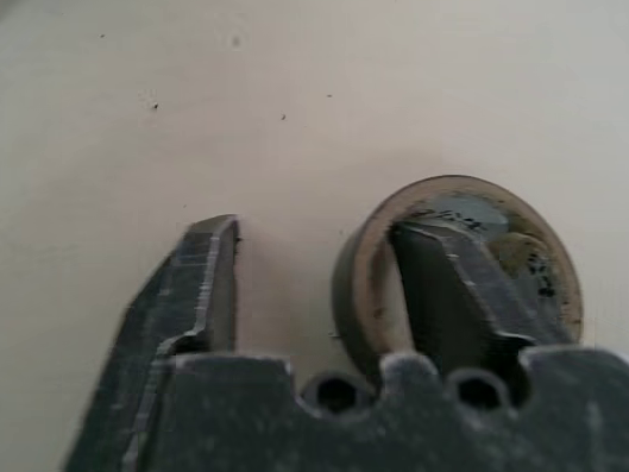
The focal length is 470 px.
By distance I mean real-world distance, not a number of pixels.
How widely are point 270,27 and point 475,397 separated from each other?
10.6 centimetres

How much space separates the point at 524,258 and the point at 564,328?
0.036 m

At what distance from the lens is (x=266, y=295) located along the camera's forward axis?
104 mm

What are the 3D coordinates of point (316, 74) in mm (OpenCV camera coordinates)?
(1, -43, 125)

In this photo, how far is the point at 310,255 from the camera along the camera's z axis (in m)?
0.109

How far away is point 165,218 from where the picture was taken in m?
0.105

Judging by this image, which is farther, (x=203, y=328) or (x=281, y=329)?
(x=281, y=329)

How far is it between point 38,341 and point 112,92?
61 mm

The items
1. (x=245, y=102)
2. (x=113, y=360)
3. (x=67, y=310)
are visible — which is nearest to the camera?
(x=113, y=360)

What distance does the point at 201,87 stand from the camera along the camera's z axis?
0.386ft

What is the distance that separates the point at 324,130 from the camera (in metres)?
0.120

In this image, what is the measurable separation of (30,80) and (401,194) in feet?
0.304

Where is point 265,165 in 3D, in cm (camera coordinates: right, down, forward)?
(-1.2, -1.7, 11.4)

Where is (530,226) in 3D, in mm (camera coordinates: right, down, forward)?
(47, -2, 105)

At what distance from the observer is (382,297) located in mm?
114

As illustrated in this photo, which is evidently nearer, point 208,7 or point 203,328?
point 203,328

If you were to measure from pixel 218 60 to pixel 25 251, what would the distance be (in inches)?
2.59

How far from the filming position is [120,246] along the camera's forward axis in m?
0.101

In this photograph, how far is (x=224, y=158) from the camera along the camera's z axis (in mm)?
113

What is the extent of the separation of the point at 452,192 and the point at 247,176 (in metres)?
0.047

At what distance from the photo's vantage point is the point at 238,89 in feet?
0.391

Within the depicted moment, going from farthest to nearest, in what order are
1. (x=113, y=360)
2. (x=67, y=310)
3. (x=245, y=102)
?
(x=245, y=102), (x=67, y=310), (x=113, y=360)

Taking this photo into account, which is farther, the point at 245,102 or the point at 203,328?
the point at 245,102
